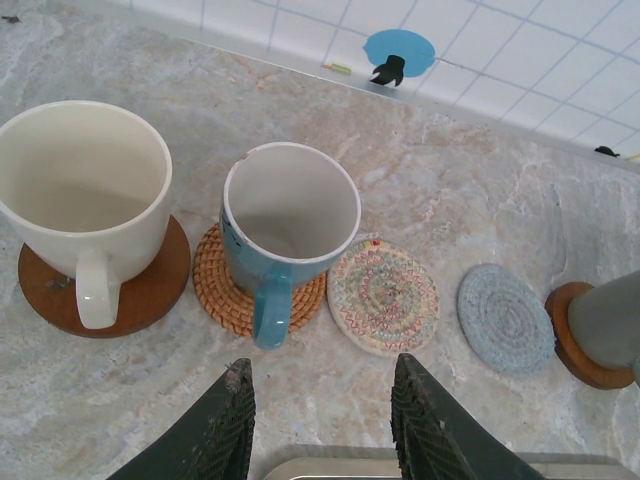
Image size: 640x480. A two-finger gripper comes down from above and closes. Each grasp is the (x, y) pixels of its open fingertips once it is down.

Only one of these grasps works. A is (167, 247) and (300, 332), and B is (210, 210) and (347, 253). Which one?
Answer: B

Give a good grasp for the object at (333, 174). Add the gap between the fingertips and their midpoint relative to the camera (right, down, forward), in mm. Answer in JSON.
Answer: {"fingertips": [[210, 200], [331, 282]], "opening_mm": 90, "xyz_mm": [-30, 0, 244]}

